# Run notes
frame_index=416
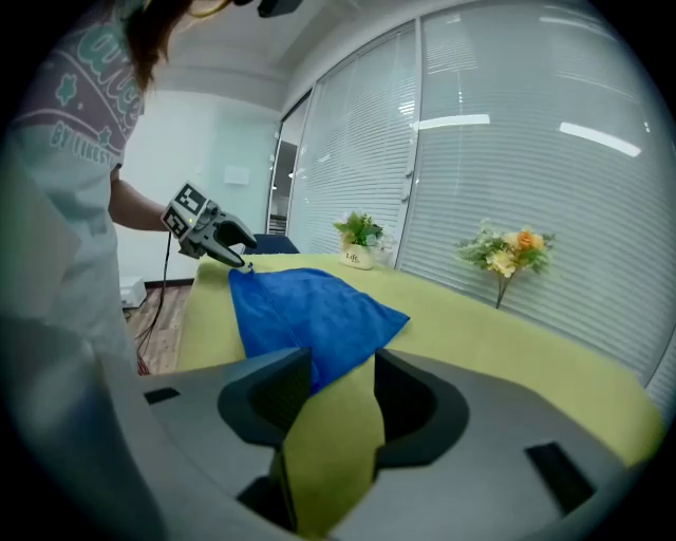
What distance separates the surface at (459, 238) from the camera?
42.3cm

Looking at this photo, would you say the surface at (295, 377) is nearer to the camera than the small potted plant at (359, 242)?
yes

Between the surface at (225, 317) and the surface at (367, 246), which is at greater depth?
the surface at (367, 246)

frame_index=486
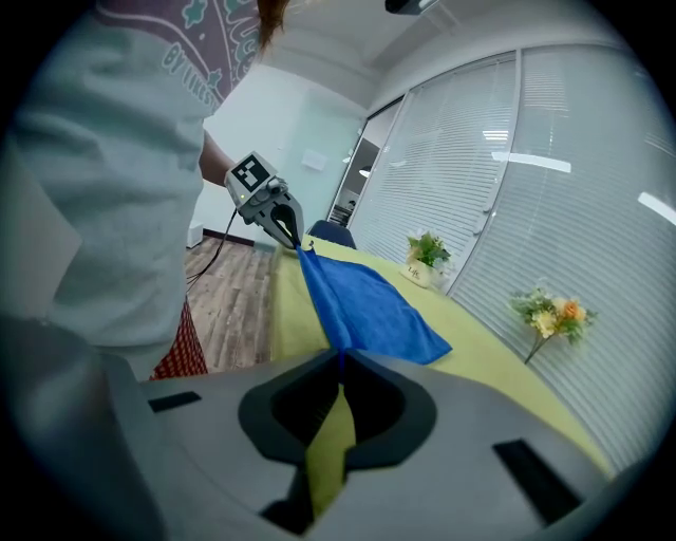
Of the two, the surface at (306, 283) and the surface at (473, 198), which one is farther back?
the surface at (473, 198)

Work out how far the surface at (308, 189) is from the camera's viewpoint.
201.3cm

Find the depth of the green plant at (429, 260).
48.9cm

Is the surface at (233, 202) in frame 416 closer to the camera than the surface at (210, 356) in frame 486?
no

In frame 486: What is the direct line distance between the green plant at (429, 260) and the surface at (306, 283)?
42.7cm

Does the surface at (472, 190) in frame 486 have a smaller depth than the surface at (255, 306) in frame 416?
no

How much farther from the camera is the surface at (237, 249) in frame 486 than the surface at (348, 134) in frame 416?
113.0cm

